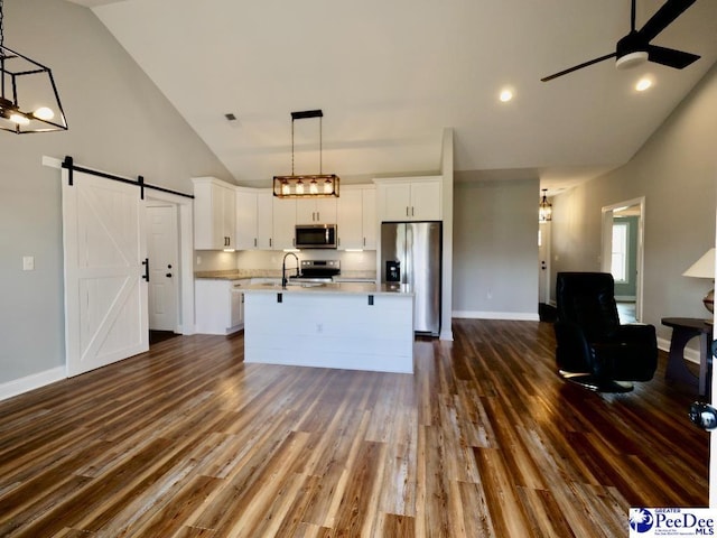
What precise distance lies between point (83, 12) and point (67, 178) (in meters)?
1.76

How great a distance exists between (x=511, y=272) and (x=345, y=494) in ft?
18.9

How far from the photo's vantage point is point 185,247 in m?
5.25

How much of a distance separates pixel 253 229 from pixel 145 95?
2460 mm

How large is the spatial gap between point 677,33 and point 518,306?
172 inches

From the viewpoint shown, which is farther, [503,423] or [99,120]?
[99,120]

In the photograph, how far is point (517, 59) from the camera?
3922 mm

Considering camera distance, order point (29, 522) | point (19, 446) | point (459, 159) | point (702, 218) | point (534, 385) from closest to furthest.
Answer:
point (29, 522) → point (19, 446) → point (534, 385) → point (702, 218) → point (459, 159)

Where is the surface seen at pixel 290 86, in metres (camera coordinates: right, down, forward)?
(-0.89, -2.39, 4.49)

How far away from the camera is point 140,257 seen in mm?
4301

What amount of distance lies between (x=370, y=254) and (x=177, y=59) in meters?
3.89

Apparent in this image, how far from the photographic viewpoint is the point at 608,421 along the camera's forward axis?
8.30ft

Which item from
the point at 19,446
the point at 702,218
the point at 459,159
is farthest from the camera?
the point at 459,159

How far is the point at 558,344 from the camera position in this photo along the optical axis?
3.36 m

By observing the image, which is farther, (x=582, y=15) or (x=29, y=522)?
(x=582, y=15)

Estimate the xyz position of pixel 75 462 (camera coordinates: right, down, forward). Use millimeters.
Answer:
(-1687, 1153, 2041)

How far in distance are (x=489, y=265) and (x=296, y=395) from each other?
4.92m

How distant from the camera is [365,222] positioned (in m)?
5.84

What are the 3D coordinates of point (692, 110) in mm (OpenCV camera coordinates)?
(3971, -1882, 4062)

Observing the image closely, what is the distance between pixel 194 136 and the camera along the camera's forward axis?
17.6 ft

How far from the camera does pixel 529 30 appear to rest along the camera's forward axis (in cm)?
362

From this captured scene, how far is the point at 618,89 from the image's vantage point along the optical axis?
13.8ft

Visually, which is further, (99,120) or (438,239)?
(438,239)
